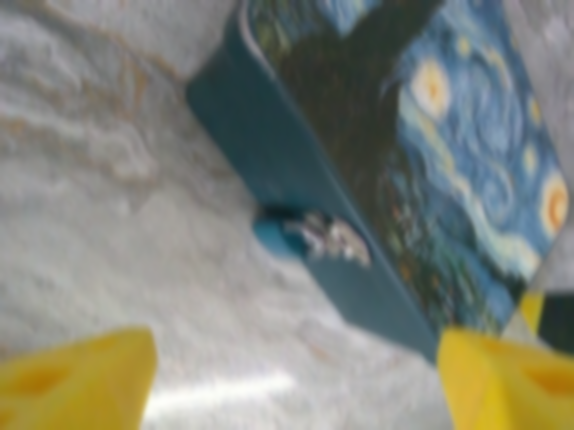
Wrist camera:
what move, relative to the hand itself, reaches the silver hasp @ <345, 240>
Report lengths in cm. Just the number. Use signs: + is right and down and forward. [1.9, -0.6, 4.7]
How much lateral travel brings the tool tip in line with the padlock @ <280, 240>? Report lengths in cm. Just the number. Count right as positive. -0.7
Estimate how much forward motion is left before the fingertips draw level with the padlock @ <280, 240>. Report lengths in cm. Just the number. 7.3
